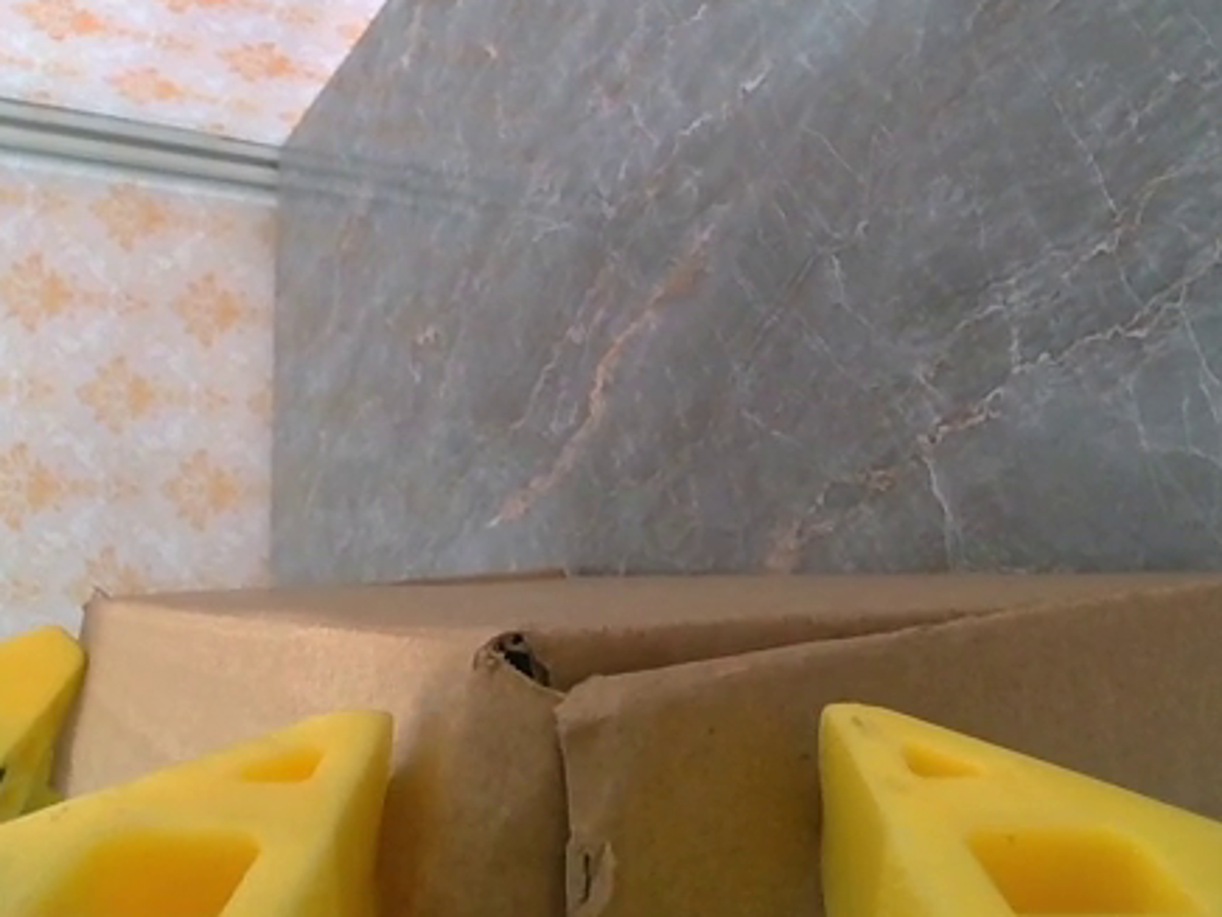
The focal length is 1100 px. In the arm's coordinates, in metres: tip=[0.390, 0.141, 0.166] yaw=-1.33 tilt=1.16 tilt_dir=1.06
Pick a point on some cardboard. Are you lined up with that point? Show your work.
Cardboard: at (603, 825)
Going straight down, the gripper lands at: (615, 759)
Gap right in the image: about 0.010 m
Gap up in the image: about -0.004 m
Image right, in the arm's axes = (cos(yaw), sin(yaw)) = (cos(-1.33), sin(-1.33)) = (0.238, -0.971)
Image up, in the arm's axes = (-sin(yaw), cos(yaw)) = (0.971, 0.238)
Move = gap right * image right + gap up * image up = 0.010 * (0.238, -0.971) + (-0.004) * (0.971, 0.238) = (-0.002, -0.011) m
Target = tip + move = (0.390, 0.141) + (-0.002, -0.011) = (0.388, 0.130) m
Length of the move = sqrt((-0.002)^2 + (-0.011)^2) = 0.011 m
Lined up (within 0.02 m)? 0.011 < 0.02, so yes
